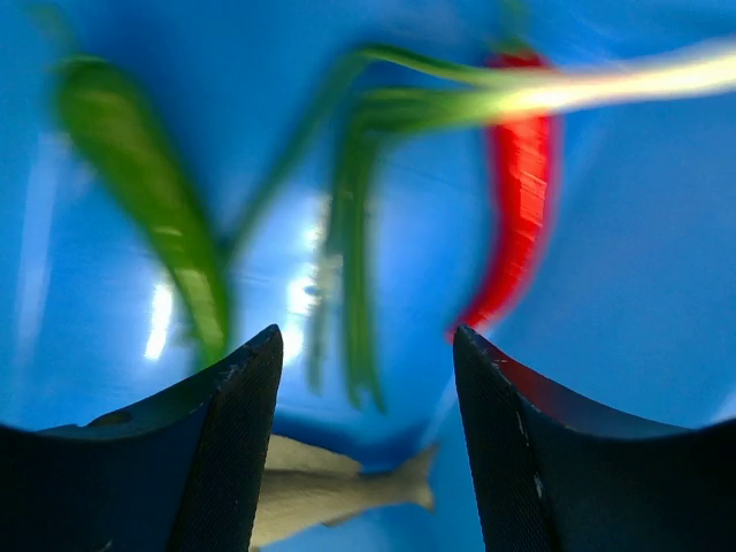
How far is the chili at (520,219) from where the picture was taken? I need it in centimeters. 22.9
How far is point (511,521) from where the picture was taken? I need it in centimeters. 8.8
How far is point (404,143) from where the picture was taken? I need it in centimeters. 20.9
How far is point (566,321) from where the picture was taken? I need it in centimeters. 24.2
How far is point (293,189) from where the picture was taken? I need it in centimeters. 20.4
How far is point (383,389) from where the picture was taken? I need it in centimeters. 27.5
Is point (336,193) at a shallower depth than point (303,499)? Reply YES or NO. YES
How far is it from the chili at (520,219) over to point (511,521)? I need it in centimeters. 16.8
